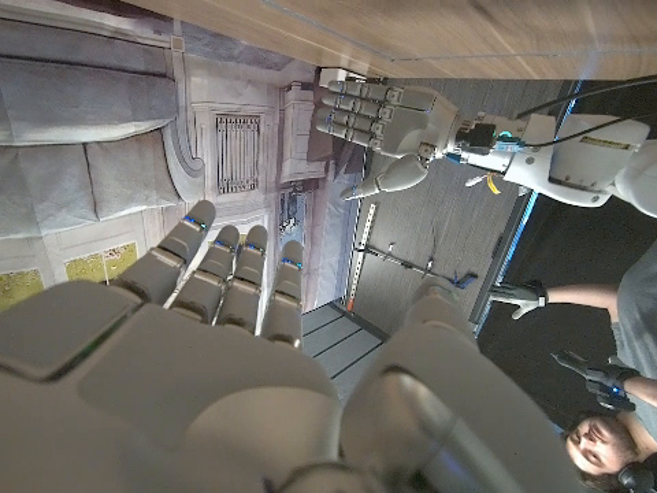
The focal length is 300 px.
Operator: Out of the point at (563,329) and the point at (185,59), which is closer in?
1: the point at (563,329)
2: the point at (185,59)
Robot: 2: the point at (185,59)
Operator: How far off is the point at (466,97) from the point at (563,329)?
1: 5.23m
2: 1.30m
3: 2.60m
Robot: 2: 1.30m
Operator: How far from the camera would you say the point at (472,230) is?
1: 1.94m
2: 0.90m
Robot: 1: 1.94m
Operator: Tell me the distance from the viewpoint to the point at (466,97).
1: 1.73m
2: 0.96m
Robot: 1: 1.73m
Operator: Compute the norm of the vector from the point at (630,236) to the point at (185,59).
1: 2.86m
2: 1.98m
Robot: 2: 1.98m
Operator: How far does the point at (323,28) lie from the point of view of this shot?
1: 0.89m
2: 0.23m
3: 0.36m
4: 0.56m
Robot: 4: 0.56m
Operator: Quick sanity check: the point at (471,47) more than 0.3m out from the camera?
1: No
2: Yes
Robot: 2: Yes
